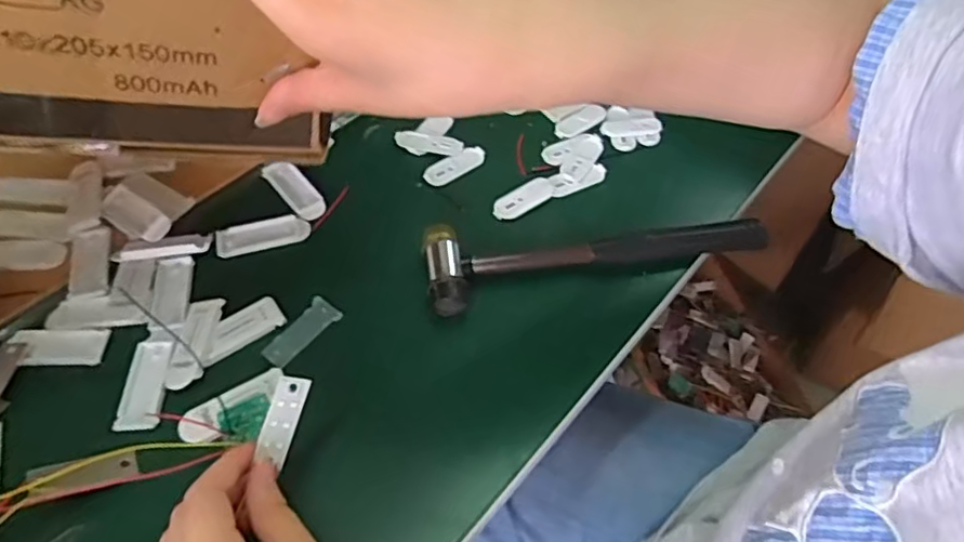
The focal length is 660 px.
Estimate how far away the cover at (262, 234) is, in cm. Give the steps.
Opposite edges: (214, 246), (310, 225)
Real size parallel to the image plane ≈ 6.6 cm
Apparent size = √((310 − 214)² + (246 − 225)²) = 98 px
Distance from the camera = focal length × real size / apparent size = 660 × 6.6 / 98 = 44.4 cm
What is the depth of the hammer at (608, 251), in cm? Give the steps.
Opposite edges: (423, 253), (767, 244)
Real size parallel to the image plane ≈ 23.1 cm
Apparent size = √((767 − 423)² + (253 − 244)²) = 344 px
Distance from the camera = focal length × real size / apparent size = 660 × 23.1 / 344 = 44.3 cm
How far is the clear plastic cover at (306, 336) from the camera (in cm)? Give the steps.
Opposite edges: (271, 364), (331, 304)
Real size parallel to the image plane ≈ 5.2 cm
Apparent size = √((331 − 271)² + (364 − 304)²) = 85 px
Distance from the camera = focal length × real size / apparent size = 660 × 5.2 / 85 = 40.4 cm
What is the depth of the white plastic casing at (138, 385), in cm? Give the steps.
Opposite edges: (160, 340), (133, 431)
Real size parallel to the image plane ≈ 5.3 cm
Apparent size = √((160 − 133)² + (431 − 340)²) = 95 px
Distance from the camera = focal length × real size / apparent size = 660 × 5.3 / 95 = 36.8 cm
